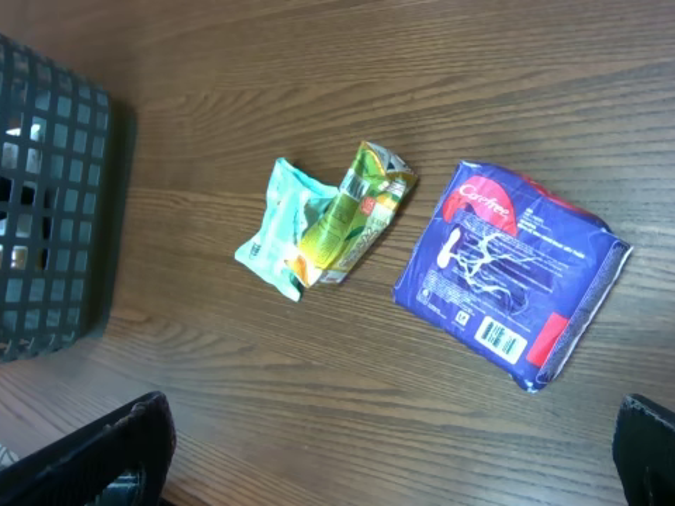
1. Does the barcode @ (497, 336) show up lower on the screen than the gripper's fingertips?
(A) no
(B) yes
A
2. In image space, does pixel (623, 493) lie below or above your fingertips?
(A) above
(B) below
B
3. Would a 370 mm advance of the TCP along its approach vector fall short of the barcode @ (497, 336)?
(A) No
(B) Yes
A
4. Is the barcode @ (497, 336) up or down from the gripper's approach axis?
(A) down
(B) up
A
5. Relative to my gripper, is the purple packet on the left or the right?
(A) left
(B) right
B
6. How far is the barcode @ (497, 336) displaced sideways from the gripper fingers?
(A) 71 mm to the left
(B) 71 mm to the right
B
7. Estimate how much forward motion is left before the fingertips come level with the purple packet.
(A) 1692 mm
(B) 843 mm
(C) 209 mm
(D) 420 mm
C
